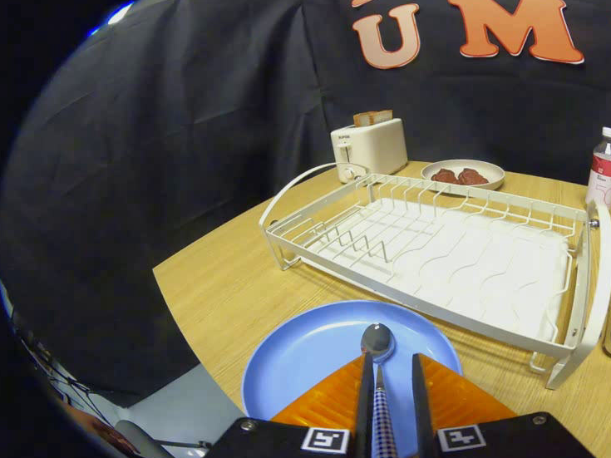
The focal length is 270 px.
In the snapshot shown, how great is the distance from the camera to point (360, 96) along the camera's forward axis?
89.5 centimetres

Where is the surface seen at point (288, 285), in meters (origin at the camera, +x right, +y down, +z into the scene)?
(-0.026, 0.089, 0.376)

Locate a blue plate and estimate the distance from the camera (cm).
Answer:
(301, 361), 23.3 cm

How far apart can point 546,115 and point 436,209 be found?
0.456 metres

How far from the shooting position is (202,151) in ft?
3.057

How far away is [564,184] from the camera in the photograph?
401mm

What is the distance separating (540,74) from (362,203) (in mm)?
602

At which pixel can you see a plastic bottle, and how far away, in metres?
(604, 166), 0.232 metres

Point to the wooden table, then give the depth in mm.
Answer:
(222, 286), 432 mm

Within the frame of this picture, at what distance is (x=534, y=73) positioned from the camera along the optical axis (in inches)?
15.00

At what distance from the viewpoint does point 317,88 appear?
3.230ft

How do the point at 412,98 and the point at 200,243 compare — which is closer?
the point at 200,243

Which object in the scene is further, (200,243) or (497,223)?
(200,243)

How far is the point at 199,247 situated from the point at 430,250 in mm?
509

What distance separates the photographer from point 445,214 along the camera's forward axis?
404 millimetres

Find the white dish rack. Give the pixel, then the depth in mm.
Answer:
(430, 258), 327 mm

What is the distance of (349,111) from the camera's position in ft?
3.207

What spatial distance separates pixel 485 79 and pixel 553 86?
191 millimetres

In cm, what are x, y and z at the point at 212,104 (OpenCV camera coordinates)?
(-39.0, -52.7, 88.6)

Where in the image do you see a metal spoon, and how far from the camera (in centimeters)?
[379, 342], 20.8 centimeters

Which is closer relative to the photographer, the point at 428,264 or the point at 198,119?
the point at 428,264

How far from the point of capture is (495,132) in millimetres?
565

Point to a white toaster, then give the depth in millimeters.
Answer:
[369, 148], 577 millimeters
